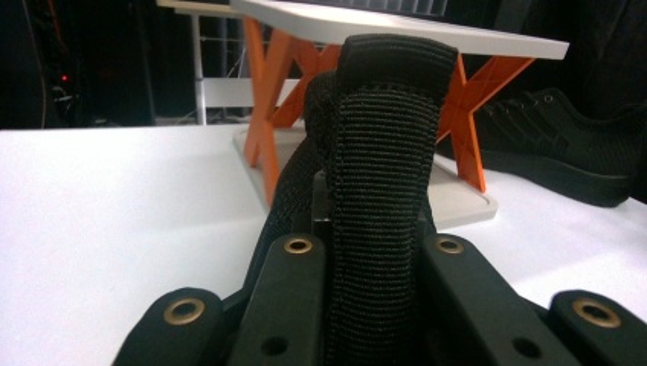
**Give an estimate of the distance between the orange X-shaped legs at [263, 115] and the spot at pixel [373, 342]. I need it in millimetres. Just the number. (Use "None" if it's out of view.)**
240

